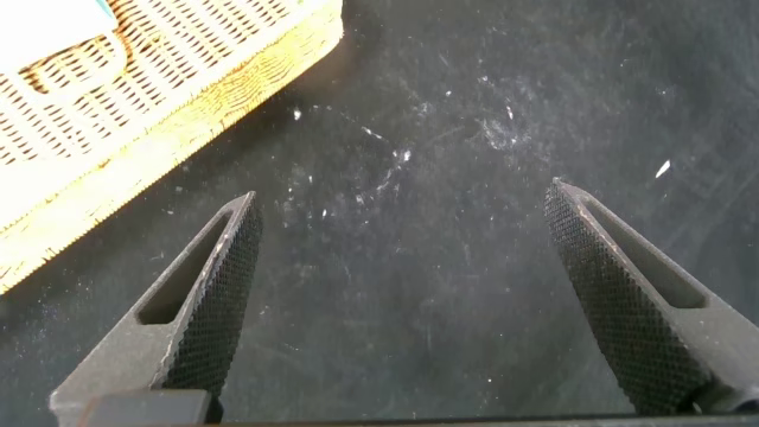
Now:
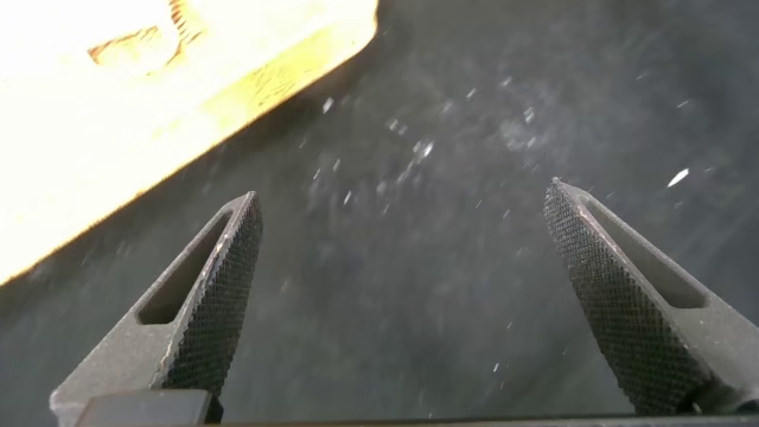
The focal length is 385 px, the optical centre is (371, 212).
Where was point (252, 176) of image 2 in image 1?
[219, 194]
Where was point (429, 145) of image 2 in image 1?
[409, 149]
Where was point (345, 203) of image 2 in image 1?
[324, 216]
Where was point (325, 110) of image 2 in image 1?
[296, 119]
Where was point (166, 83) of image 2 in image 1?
[120, 98]
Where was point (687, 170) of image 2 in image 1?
[672, 160]
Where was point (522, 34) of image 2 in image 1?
[498, 28]
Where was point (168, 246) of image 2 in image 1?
[134, 275]
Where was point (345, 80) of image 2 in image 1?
[316, 84]
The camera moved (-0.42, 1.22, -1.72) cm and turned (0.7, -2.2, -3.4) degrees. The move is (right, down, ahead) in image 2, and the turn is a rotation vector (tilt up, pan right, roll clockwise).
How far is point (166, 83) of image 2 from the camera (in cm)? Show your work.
In image 1: (120, 98)
Lens distortion: small
Without the rotation = (120, 98) rotated by (-0.7, 2.2, 3.4) degrees = (148, 92)
Shift in x = 148 - 166 = -18 px
Pixels from centre = 148 - 371 = -223 px
Depth = (focal length · move right - pixels from centre · move ahead) / shift = (385 · (-0.42) - (-223) · (-1.72)) / (-18) = (-161.7 - 383.56) / (-18) = -545.26 / (-18) = 30.3 cm
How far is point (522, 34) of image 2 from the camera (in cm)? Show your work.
In image 1: (498, 28)
Lens distortion: small
Without the rotation = (498, 28) rotated by (-0.7, 2.2, 3.4) degrees = (525, 40)
Shift in y = 40 - 34 = 6 px, too small to triangulate
Estimated depth ≈ 35.7 cm
